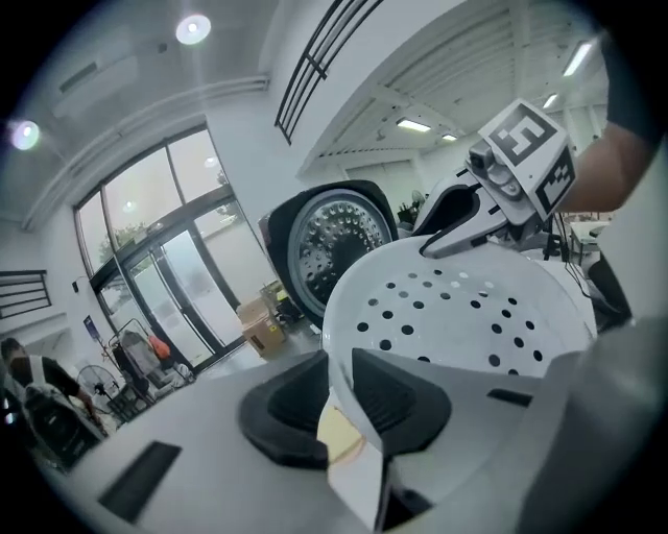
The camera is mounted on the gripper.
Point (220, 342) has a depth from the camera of two hundred forty centimetres.
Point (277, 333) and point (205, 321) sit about one hundred fifty-two centimetres from each other.
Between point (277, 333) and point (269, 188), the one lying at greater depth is point (269, 188).
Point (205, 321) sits two hundred twenty-eight centimetres from the camera.
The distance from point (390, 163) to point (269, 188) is three hundred seventy-four centimetres.
